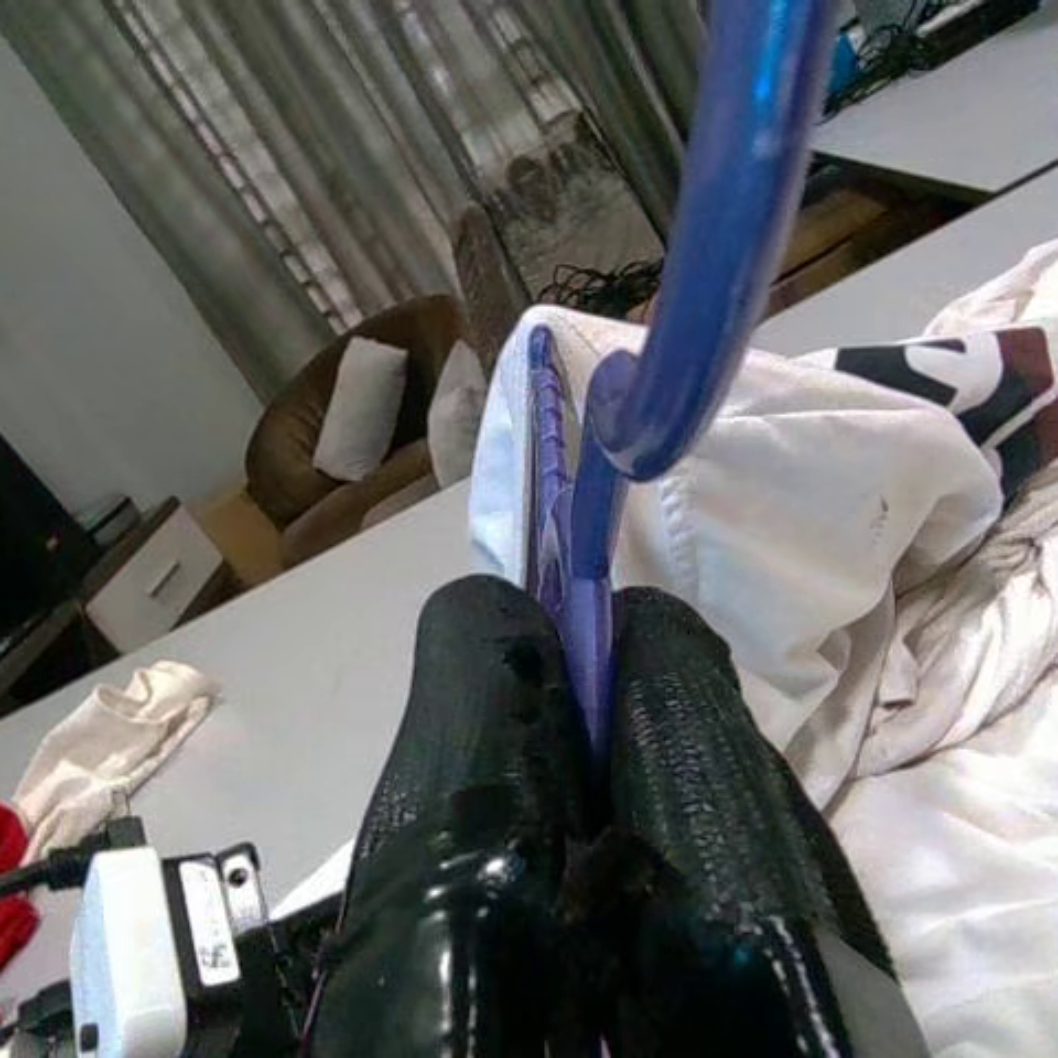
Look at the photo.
Prompt: Given a 0.047 m finger opening, is the fabric at (113, 743) narrow enough?
Response: Nope

Prompt: In this wrist photo, which way must the fabric at (113, 743) be shifted sideways to sit at the horizontal centre?
Response: Right

